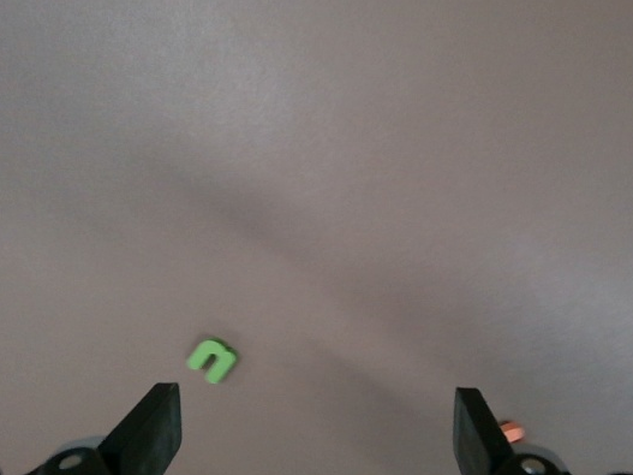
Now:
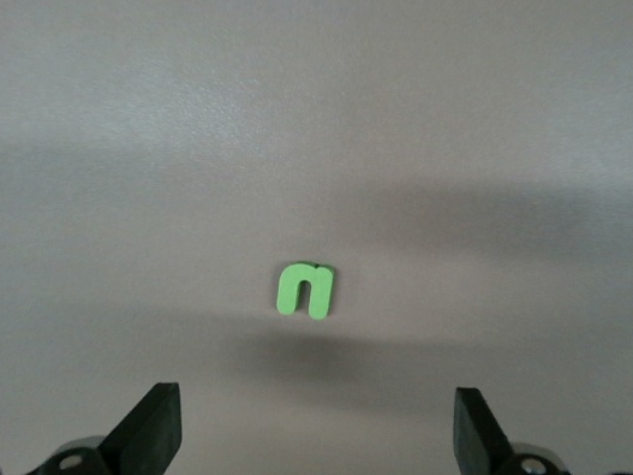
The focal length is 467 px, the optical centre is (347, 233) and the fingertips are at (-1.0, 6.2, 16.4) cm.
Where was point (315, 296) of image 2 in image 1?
[216, 368]
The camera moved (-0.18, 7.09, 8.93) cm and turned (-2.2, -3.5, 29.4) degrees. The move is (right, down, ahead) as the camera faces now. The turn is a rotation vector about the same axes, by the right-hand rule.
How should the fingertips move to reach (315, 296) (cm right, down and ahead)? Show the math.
Same point in image 1: (216, 368)
Lens distortion: small
With the camera's turn undone = (216, 368) rotated by (2.2, 3.5, -29.4) degrees = (323, 387)
Disparity in y = 387 - 296 = 91 px
Pixels from centre = 387 - 233 = 154 px
Depth = (focal length * move down - pixels from centre * move ahead) / disparity = (467 * 7.09 - 154 * 8.93) / 91 = (3311.03 - 1375.22) / 91 = 1935.81 / 91 = 21.3 cm
Right of the camera = (x - centre x) * depth / focal length = (315 - 347) * 21.3 / 467 = -1.5 cm
Down from the camera = (y - centre y) * depth / focal length = (296 - 233) * 21.3 / 467 = 2.9 cm
Offset = (right, down, depth) - fingertips = (-1.5, 2.9, 21.3) - (-1.0, 6.2, 16.4) = (-0.5, -3.3, 4.9) cm
If I closed now, would that point be between the fingertips? no
